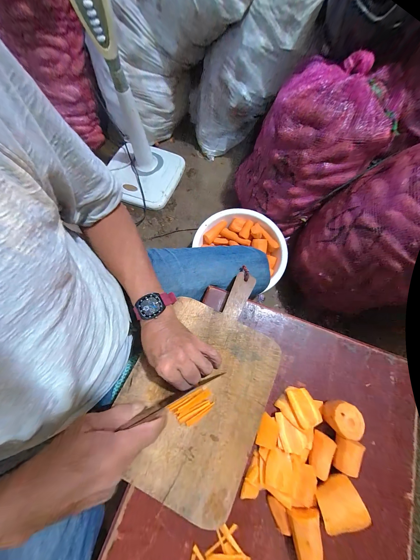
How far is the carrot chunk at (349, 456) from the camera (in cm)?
31.8
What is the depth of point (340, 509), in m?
0.27
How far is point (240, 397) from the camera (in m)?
0.33
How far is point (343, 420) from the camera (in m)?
0.30
